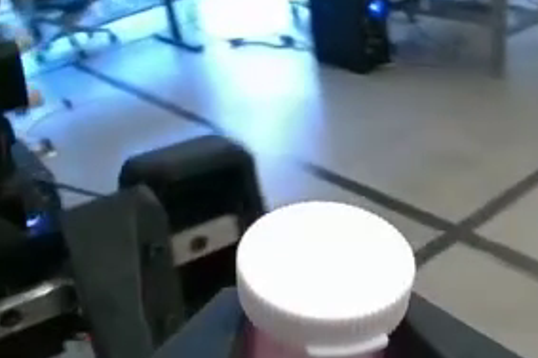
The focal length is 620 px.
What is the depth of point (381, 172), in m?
2.65
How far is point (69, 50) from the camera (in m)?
4.46
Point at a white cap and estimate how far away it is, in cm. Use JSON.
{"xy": [326, 267], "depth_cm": 9.0}
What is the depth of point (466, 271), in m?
2.03
